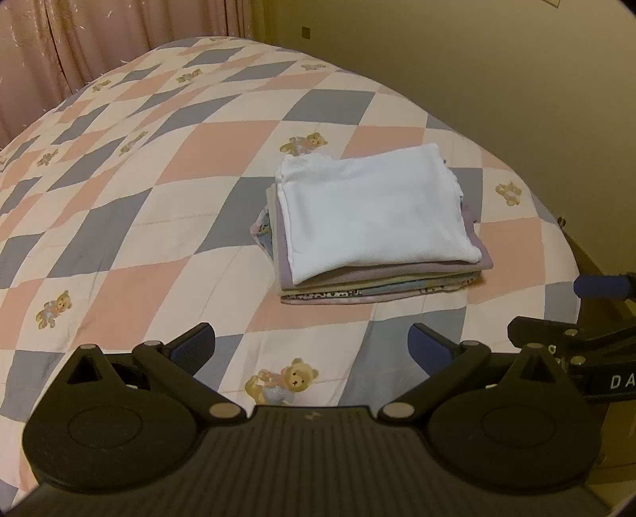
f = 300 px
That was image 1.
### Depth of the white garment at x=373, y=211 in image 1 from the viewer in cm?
34 cm

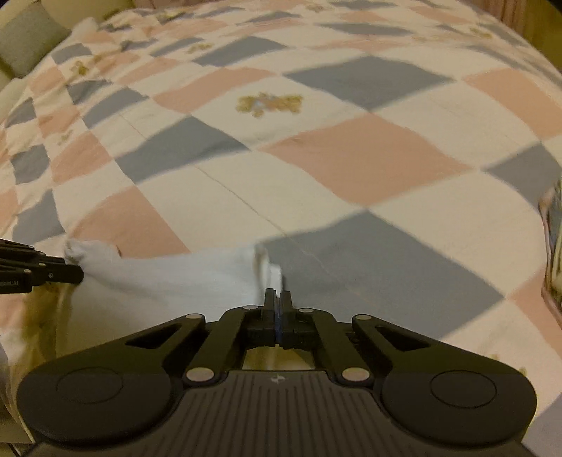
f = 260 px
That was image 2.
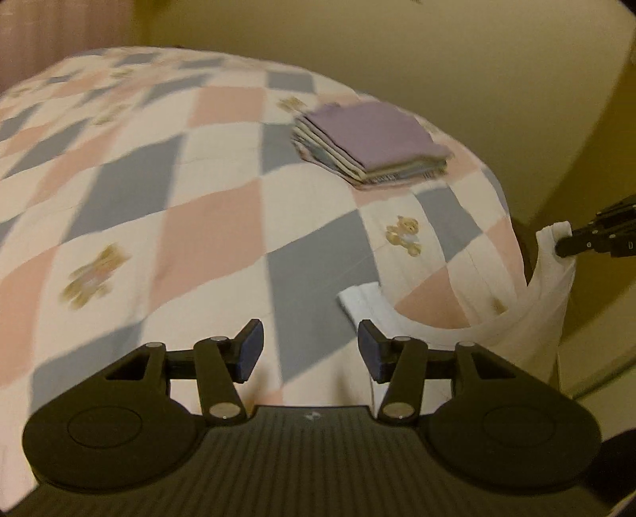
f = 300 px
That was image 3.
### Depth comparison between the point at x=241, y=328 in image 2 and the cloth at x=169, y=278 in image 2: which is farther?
the cloth at x=169, y=278 in image 2

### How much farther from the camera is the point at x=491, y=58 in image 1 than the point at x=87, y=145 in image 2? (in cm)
58 cm

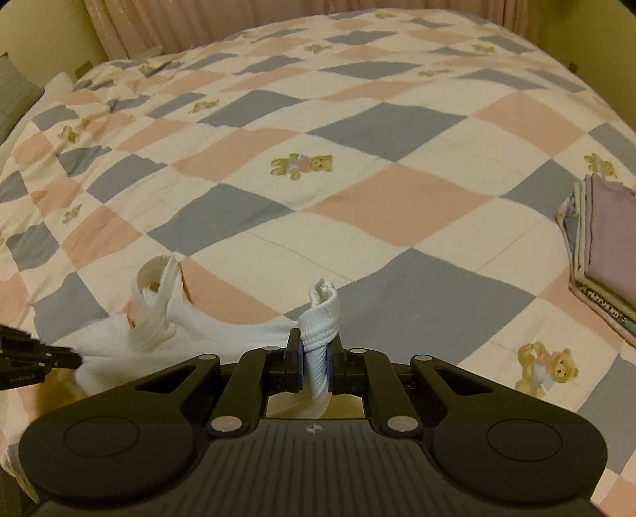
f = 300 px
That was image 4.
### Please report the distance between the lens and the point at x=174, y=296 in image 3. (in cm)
24 cm

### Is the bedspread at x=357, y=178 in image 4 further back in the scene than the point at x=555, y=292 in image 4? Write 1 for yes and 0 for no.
1

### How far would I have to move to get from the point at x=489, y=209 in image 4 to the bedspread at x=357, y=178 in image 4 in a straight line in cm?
16 cm

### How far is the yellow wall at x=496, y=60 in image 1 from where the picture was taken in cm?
91 cm

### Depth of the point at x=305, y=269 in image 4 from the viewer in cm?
28 cm

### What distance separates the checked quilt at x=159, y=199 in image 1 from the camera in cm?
39 cm

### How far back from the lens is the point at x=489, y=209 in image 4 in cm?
29 cm

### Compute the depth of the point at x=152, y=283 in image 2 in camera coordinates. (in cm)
16 cm

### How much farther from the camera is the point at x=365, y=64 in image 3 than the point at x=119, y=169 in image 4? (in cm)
74 cm

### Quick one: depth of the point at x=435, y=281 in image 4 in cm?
26 cm

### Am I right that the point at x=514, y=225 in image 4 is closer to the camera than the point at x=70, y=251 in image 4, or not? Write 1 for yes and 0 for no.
1

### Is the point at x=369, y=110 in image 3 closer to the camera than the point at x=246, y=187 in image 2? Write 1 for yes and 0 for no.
0

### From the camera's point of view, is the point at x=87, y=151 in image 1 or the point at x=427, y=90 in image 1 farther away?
the point at x=427, y=90 in image 1

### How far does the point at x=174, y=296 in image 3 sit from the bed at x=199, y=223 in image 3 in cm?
9 cm

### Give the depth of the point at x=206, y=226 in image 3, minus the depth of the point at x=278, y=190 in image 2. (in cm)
8 cm

